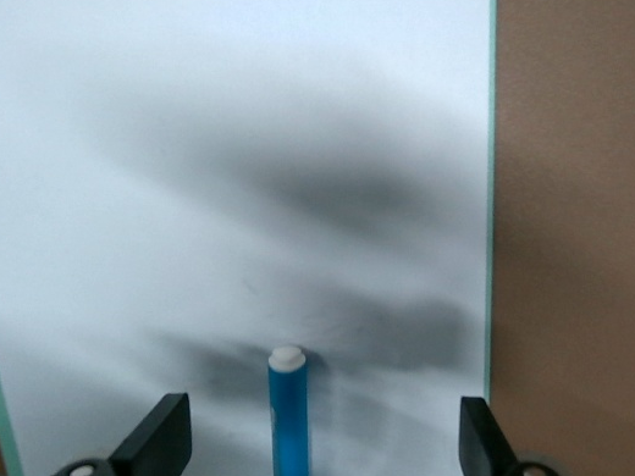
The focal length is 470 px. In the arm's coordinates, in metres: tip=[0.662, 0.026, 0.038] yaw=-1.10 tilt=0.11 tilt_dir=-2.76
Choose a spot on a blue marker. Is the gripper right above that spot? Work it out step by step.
Blue marker: pixel (287, 437)
Going straight down, the gripper lands at: (335, 358)
Error right in the picture ≈ -0.020 m
Error up in the picture ≈ -0.029 m
Picture right, in the arm's axes = (cos(yaw), sin(yaw)) = (cos(-1.10), sin(-1.10)) = (0.454, -0.891)
Picture up, in the arm's axes = (-sin(yaw), cos(yaw)) = (0.891, 0.454)
Move = error right · picture right + error up · picture up = -0.020 · (0.454, -0.891) + (-0.029) · (0.891, 0.454) = (-0.035, 0.005) m
Goal = tip + move = (0.662, 0.026) + (-0.035, 0.005) = (0.627, 0.031) m
Distance to move = √((-0.035)² + 0.005²) = 0.035 m
Lined up (within 0.02 m)? 0.035 ≥ 0.02, so no
